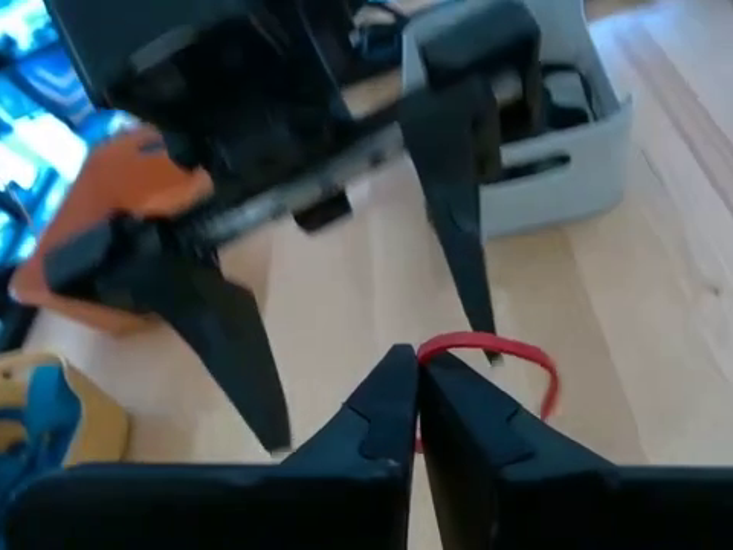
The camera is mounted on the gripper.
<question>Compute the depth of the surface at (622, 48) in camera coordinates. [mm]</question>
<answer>421 mm</answer>
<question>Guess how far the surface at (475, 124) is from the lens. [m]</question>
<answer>0.151 m</answer>
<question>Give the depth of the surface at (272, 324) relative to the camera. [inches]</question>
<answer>15.3 in</answer>
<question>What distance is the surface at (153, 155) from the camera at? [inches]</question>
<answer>20.7 in</answer>
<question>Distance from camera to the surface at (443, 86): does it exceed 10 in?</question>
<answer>No</answer>
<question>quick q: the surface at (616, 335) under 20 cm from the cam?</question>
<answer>No</answer>
